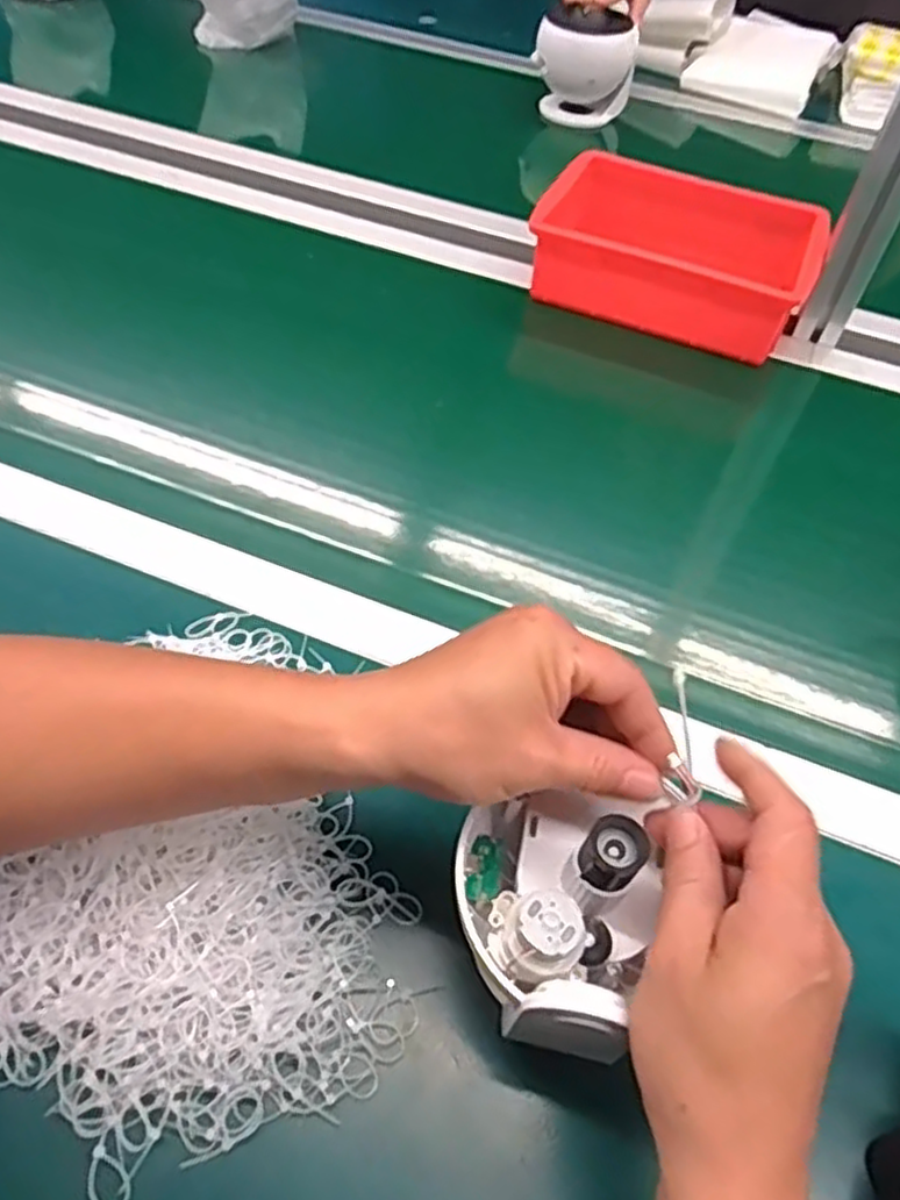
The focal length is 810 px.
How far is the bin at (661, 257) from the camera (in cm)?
74.9
